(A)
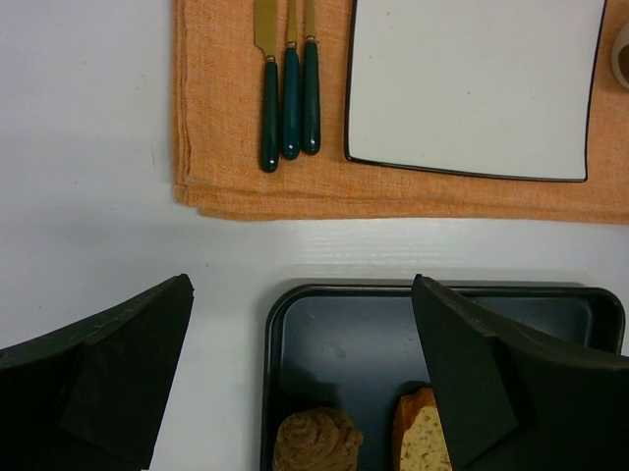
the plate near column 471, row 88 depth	0.31 meters.
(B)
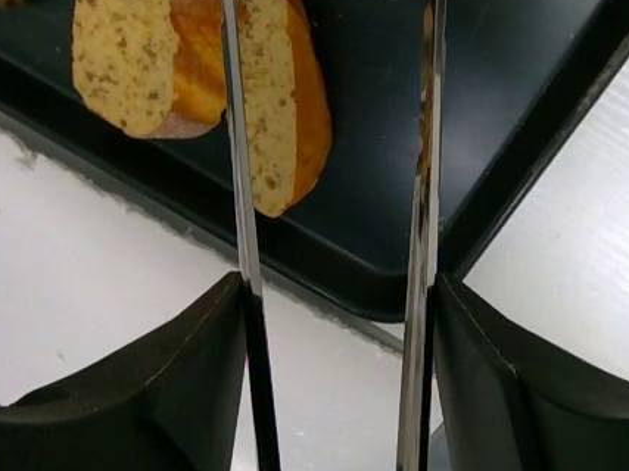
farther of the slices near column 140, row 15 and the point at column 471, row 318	The slices near column 140, row 15.
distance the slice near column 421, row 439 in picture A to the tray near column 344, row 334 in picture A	0.12 meters.
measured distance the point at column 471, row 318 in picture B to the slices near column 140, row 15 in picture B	0.21 meters.
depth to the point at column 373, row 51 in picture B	0.25 meters.
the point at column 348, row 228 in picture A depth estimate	0.33 meters.
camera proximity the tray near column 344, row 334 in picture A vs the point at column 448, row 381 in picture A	The point at column 448, row 381 in picture A.
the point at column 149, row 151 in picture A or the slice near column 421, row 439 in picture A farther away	The slice near column 421, row 439 in picture A.
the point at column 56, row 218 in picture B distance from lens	0.36 meters.
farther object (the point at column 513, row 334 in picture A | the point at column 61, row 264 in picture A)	The point at column 61, row 264 in picture A.
